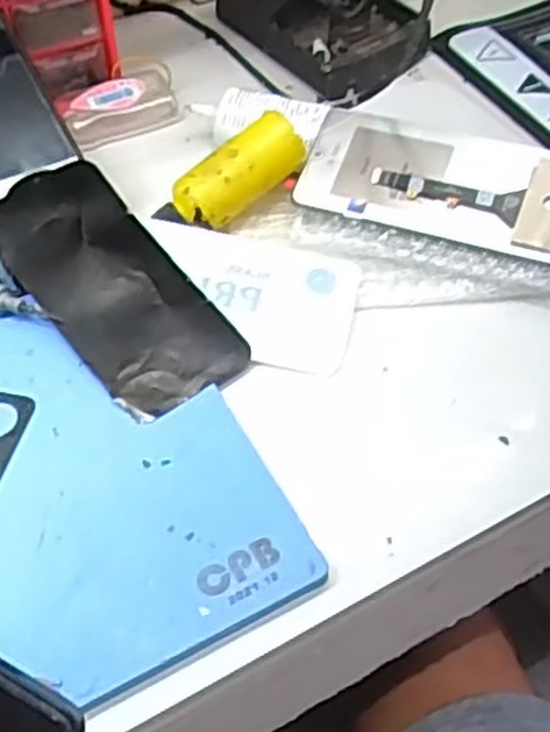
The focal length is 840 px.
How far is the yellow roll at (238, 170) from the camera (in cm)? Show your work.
Edge pixels: (181, 217), (295, 129)
Real size ≈ 8.3 cm
Apparent size = √((295 - 181)² + (217 - 129)²) = 144 px
Distance = focal length × real size / apparent size = 840 × 8.3 / 144 = 48.4 cm
